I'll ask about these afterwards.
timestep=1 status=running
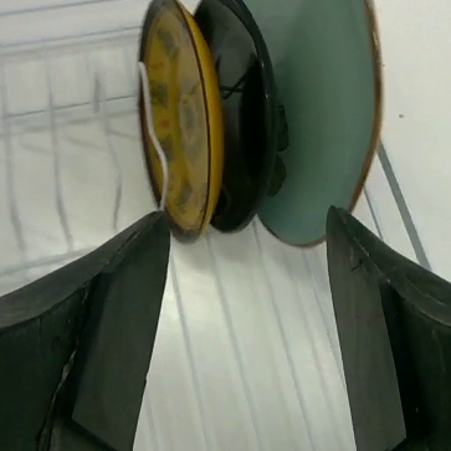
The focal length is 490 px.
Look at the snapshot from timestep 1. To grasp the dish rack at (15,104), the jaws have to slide left.
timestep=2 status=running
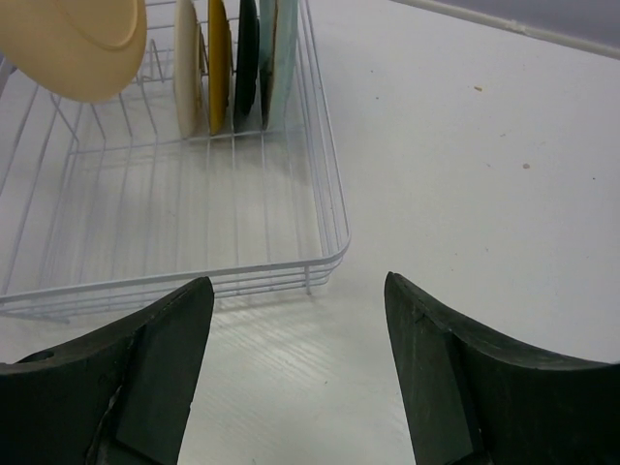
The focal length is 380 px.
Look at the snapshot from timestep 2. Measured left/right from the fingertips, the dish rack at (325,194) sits 20 millimetres right.
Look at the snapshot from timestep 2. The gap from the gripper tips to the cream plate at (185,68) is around 285 millimetres.
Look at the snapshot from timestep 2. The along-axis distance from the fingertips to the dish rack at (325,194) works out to 219 millimetres.
